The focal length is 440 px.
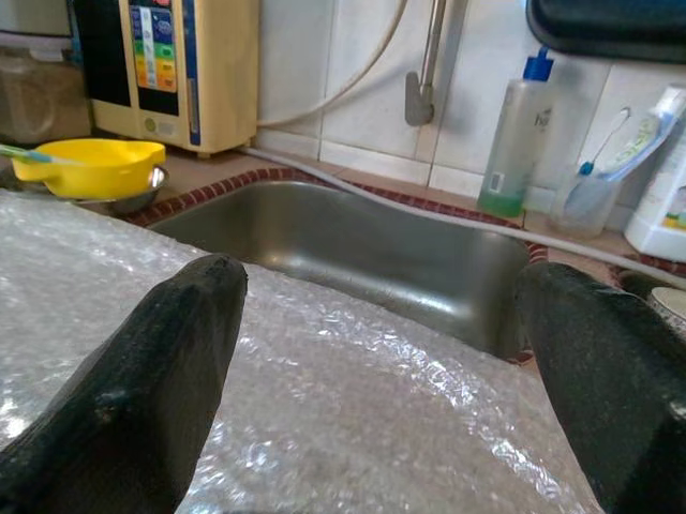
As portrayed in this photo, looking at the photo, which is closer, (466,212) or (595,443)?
(595,443)

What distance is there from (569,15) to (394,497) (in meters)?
0.543

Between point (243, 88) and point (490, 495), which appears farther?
point (243, 88)

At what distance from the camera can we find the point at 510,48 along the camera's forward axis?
1.851 feet

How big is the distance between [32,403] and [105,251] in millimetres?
133

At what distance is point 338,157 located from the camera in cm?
72.0

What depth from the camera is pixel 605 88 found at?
0.535 m

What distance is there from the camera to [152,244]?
0.322 meters

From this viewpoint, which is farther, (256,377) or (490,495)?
(256,377)

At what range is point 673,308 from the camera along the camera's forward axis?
428 millimetres

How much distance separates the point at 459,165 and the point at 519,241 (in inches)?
6.84

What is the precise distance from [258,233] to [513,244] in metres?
0.368

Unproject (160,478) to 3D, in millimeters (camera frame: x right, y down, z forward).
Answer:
(-26, 33, 62)

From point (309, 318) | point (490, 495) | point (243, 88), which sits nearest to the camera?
point (490, 495)

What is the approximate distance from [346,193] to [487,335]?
0.279 m

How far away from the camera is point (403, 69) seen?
2.060 feet

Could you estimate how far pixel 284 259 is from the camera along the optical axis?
69.1 cm

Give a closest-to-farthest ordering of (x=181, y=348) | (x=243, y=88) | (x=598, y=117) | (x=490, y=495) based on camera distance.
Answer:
(x=181, y=348) → (x=490, y=495) → (x=598, y=117) → (x=243, y=88)

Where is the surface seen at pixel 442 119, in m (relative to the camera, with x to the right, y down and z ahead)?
(0.150, -0.195, 0.632)

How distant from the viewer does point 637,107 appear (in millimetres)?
529

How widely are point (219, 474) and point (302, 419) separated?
44 millimetres

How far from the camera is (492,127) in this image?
60.8 centimetres

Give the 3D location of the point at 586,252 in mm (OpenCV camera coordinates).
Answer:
(282, 2, 487)
